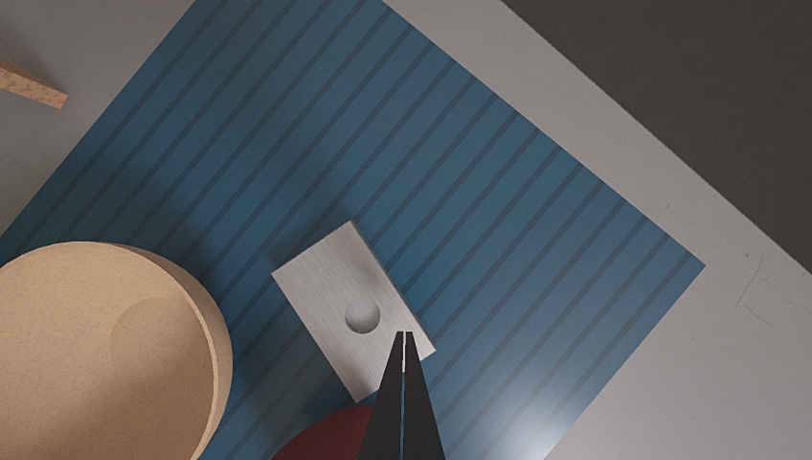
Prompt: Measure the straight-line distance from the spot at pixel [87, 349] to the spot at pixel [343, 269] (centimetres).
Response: 15.1 centimeters

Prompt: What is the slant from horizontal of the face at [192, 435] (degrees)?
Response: 53 degrees

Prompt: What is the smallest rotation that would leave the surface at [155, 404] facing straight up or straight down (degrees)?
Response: 34 degrees

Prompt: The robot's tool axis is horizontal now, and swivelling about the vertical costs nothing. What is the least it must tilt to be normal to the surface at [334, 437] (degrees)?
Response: 0 degrees

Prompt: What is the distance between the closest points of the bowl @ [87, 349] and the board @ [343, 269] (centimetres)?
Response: 2.9 centimeters

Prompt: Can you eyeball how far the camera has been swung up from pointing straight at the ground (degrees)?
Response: 1 degree

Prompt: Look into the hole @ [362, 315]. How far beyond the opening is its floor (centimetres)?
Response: 0.6 centimeters

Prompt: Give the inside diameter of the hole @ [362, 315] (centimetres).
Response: 1.9 centimeters

